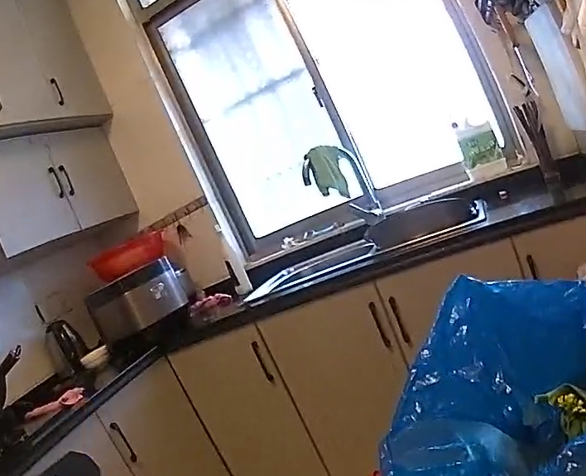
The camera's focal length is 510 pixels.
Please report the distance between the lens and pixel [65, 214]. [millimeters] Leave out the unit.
1756
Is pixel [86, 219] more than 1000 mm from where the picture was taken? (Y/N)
Y
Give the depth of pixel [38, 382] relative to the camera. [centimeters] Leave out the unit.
167.5
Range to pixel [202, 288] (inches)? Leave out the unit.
81.6
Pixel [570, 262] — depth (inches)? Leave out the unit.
43.1
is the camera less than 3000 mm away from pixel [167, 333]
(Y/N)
Y
